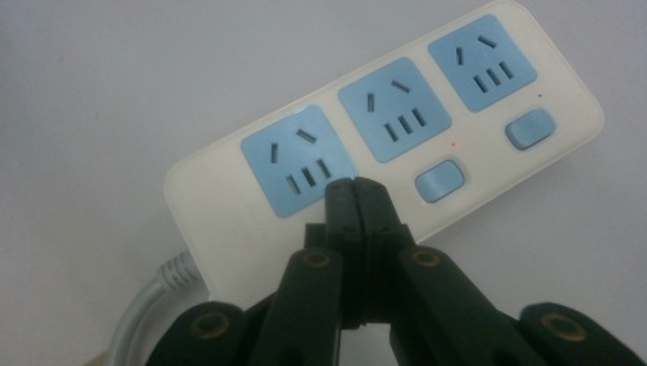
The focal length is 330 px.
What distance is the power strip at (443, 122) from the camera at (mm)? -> 128 millimetres
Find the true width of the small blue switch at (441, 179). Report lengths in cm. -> 1.1 centimetres
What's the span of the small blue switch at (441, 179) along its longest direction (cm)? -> 1.8 centimetres
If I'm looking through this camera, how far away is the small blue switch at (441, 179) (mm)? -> 124 millimetres
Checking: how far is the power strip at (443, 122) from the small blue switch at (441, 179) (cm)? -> 2.2 centimetres
